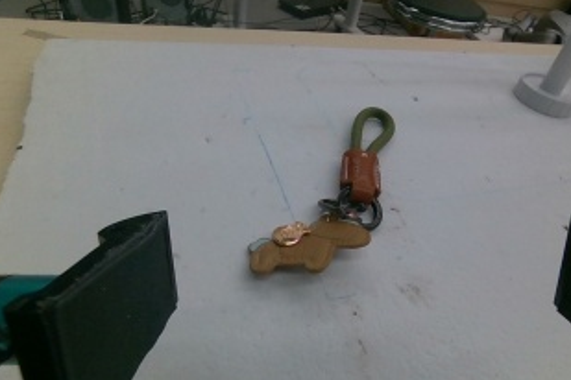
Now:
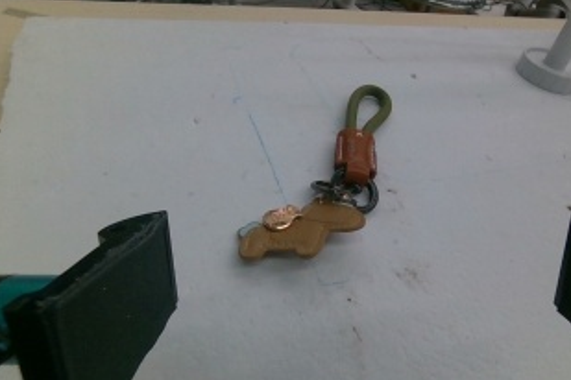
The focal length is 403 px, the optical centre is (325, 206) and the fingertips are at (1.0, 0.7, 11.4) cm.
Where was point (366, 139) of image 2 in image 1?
[371, 159]
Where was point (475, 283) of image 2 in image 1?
[476, 299]
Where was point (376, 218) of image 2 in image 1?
[380, 235]
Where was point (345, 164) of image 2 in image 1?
[350, 183]
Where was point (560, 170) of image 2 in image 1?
[557, 191]
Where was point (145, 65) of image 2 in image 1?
[158, 86]
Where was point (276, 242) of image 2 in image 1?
[285, 257]
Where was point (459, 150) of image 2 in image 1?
[459, 171]
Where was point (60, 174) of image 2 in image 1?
[78, 189]
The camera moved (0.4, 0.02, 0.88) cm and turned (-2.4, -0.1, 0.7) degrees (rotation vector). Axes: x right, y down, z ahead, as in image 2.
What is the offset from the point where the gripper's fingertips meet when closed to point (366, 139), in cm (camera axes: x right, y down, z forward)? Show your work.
Match in image 1: (371, 159)
Lens distortion: small
Without the rotation = (371, 159) rotated by (2.4, 0.1, -0.7) degrees = (371, 141)
Parallax in x = 371 - 366 = 5 px, too small to triangulate
Estimated depth ≈ 23.2 cm
Right of the camera = (x - centre x) × depth / focal length = (366 - 325) × 23.2 / 403 = 2.4 cm
Down from the camera = (y - centre y) × depth / focal length = (139 - 206) × 23.2 / 403 = -3.9 cm
Offset = (right, down, depth) - fingertips = (2.4, -3.9, 23.2) - (1.0, 0.7, 11.4) = (1.4, -4.6, 11.8) cm
If I closed now, would that point be between the fingertips? no
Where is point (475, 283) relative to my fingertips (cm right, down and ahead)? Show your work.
Match in image 1: (476, 299)
Lens distortion: small
Without the rotation = (476, 299) rotated by (2.4, 0.1, -0.7) degrees = (477, 280)
Parallax in y = 280 - 283 = -3 px, too small to triangulate
Estimated depth ≈ 19.2 cm
Right of the camera = (x - centre x) × depth / focal length = (475 - 325) × 19.2 / 403 = 7.1 cm
Down from the camera = (y - centre y) × depth / focal length = (283 - 206) × 19.2 / 403 = 3.7 cm
Offset = (right, down, depth) - fingertips = (7.1, 3.7, 19.2) - (1.0, 0.7, 11.4) = (6.1, 3.0, 7.8) cm
If I closed now, would that point be between the fingertips? no
